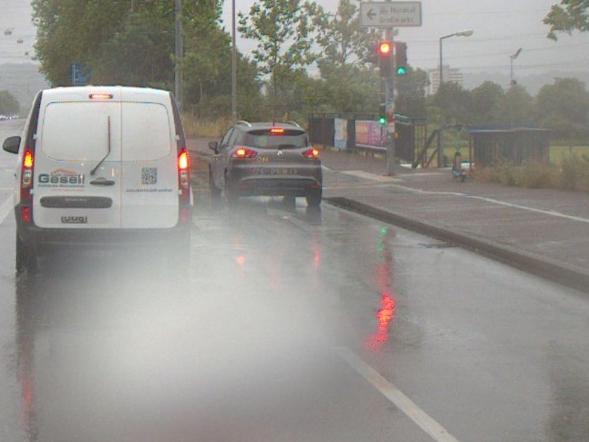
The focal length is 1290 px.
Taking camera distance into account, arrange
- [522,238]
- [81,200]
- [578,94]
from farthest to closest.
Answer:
[578,94] → [522,238] → [81,200]

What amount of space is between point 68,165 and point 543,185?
1528 cm

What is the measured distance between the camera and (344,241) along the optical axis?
32.6 m

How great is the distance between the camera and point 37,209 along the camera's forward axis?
11.9 metres

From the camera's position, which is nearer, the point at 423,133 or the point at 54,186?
the point at 54,186

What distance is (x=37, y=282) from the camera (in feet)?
39.5

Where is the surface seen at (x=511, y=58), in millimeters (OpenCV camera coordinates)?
(5248, -3780, 32170)

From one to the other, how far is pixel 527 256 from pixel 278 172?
8941 mm

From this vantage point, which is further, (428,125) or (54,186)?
(428,125)

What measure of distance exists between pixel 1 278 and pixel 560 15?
1712cm

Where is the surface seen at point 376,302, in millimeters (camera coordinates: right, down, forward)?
(2018, 1920, 32922)

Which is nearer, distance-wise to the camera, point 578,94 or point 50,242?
point 50,242

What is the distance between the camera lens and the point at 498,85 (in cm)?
3229

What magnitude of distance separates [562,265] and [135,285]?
4382 mm

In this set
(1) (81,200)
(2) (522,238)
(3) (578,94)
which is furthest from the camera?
(3) (578,94)

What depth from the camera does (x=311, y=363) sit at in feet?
27.1

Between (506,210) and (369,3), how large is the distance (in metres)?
13.7

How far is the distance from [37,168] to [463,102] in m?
21.5

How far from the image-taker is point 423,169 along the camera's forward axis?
108 feet

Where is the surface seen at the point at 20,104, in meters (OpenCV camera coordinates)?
(-2.56, -1.03, 11.87)

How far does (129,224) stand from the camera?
480 inches

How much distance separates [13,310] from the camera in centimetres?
1200

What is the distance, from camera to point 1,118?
12.0m
